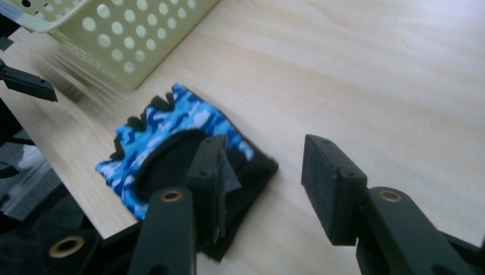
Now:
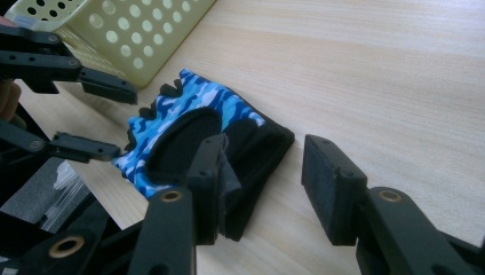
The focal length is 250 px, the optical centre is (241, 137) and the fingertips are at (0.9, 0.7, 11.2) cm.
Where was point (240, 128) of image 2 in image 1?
[230, 156]
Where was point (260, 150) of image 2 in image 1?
[247, 180]
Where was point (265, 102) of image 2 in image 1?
[254, 127]
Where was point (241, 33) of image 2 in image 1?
[234, 49]
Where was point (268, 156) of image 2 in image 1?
[253, 185]
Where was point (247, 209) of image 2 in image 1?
[230, 234]
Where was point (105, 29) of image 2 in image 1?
[98, 32]
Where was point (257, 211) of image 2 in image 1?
[239, 237]
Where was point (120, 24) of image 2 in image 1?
[114, 28]
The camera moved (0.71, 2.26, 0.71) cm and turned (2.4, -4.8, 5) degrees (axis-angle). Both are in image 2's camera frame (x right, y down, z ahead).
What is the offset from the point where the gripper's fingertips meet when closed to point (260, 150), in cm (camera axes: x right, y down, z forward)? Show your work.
Same point in image 1: (247, 180)
Lens distortion: small
Corrected for the turn = (247, 180) rotated by (-2.4, 4.8, -5) degrees = (272, 190)
Disparity in y = 190 − 150 = 40 px
Pixels from centre = 190 − 137 = 53 px
Depth = (focal length × move down − pixels from centre × move ahead) ÷ disparity = (250 × 2.26 − 53 × 0.71) ÷ 40 = (565 − 37.63) ÷ 40 = 527.37 ÷ 40 = 13.2 cm
Right of the camera = (x − centre x) × depth ÷ focal length = (260 − 241) × 13.2 ÷ 250 = 1.0 cm
Down from the camera = (y − centre y) × depth ÷ focal length = (150 − 137) × 13.2 ÷ 250 = 0.7 cm
From the fingertips = (right, down, depth) − fingertips = (1.0, 0.7, 13.2) − (0.9, 0.7, 11.2) = (0.1, 0.0, 2.0) cm
Between the fingers? no
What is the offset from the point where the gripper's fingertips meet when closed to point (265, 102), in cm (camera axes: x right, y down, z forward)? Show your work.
Same point in image 1: (254, 127)
Lens distortion: small
Corrected for the turn = (254, 127) rotated by (-2.4, 4.8, -5) degrees = (275, 135)
Disparity in y = 135 − 102 = 33 px
Pixels from centre = 135 − 137 = -2 px
Depth = (focal length × move down − pixels from centre × move ahead) ÷ disparity = (250 × 2.26 − (-2) × 0.71) ÷ 33 = (565 − (-1.42)) ÷ 33 = 566.42 ÷ 33 = 17.2 cm
Right of the camera = (x − centre x) × depth ÷ focal length = (265 − 241) × 17.2 ÷ 250 = 1.7 cm
Down from the camera = (y − centre y) × depth ÷ focal length = (102 − 137) × 17.2 ÷ 250 = -2.4 cm
From the fingertips = (right, down, depth) − fingertips = (1.7, -2.4, 17.2) − (0.9, 0.7, 11.2) = (0.8, -3.1, 6.0) cm
Between the fingers? no
